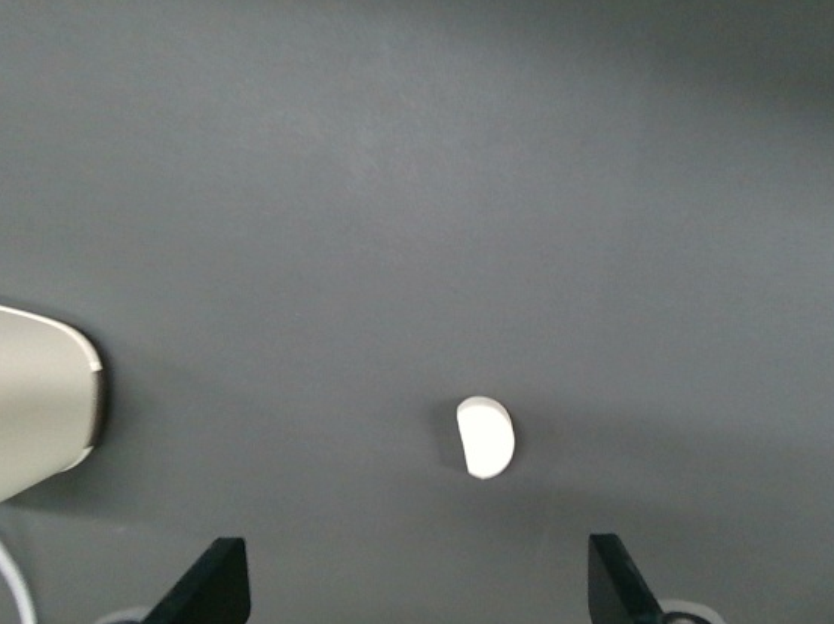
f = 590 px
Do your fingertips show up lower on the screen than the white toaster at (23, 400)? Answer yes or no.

yes

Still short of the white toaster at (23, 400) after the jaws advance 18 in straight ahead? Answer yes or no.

no

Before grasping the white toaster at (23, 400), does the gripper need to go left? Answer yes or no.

yes

